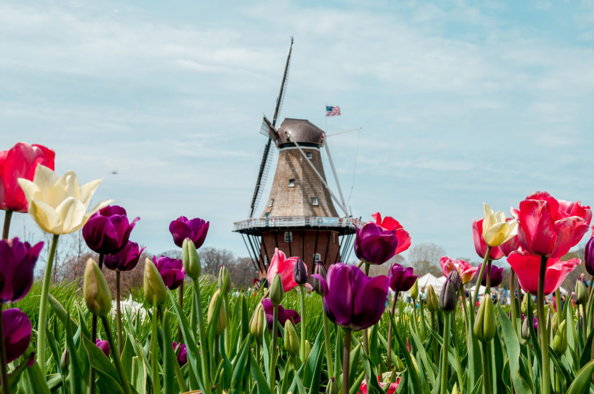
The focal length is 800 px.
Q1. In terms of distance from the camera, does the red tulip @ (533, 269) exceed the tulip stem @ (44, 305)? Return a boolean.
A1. true

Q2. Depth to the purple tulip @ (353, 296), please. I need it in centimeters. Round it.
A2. 68 cm

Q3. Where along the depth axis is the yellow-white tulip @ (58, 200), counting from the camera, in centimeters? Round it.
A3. 68 cm

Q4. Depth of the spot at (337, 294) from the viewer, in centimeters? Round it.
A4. 68 cm

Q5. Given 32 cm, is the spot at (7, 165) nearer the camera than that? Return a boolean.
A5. false

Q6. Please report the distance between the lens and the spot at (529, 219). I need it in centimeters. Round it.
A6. 85 cm

